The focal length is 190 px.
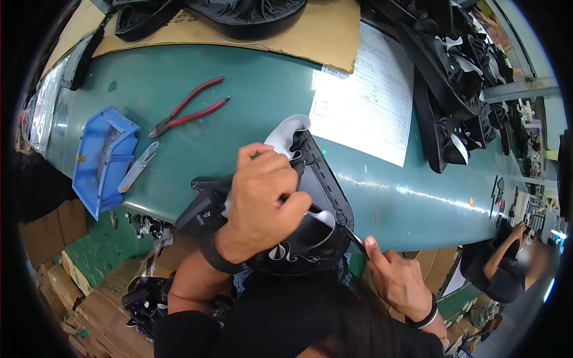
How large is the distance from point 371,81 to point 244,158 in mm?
276

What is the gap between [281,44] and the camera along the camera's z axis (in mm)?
248

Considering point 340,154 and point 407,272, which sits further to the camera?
point 340,154

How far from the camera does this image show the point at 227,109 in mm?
265

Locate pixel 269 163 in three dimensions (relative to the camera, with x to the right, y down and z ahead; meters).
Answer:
(-0.023, -0.012, 0.177)

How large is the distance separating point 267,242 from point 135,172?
0.262 meters

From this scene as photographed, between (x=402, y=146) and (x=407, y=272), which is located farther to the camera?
(x=402, y=146)

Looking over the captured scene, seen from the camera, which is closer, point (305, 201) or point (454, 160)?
point (305, 201)

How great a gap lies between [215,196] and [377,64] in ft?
1.229

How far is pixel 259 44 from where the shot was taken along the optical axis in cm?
24.4

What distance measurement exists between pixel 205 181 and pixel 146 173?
0.469ft

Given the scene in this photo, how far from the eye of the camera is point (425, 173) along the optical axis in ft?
1.096

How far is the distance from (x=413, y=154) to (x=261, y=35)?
0.365 meters

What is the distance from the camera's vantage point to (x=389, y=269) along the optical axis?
18.8 centimetres

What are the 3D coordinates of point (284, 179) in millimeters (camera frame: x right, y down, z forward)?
(-8, 4, 174)

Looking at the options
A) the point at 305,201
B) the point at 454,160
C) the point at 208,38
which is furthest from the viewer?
the point at 454,160

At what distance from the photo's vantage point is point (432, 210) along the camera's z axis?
13.69 inches

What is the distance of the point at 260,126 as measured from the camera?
10.81 inches

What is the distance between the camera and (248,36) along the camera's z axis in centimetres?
23.5

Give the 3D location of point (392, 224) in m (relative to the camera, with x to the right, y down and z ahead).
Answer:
(0.203, 0.099, 0.328)

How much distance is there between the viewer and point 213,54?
0.249 metres

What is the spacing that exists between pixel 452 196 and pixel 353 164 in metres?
0.339

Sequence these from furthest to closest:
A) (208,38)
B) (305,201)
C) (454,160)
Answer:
1. (454,160)
2. (208,38)
3. (305,201)
